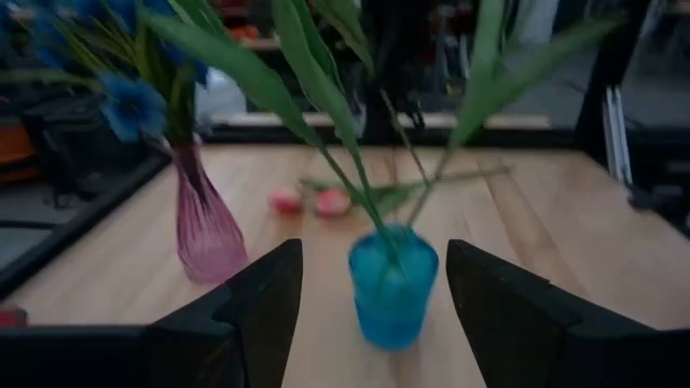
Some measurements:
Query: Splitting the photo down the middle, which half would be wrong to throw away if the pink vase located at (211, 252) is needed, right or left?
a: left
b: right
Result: a
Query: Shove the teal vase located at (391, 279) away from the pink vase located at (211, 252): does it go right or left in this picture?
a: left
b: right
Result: b
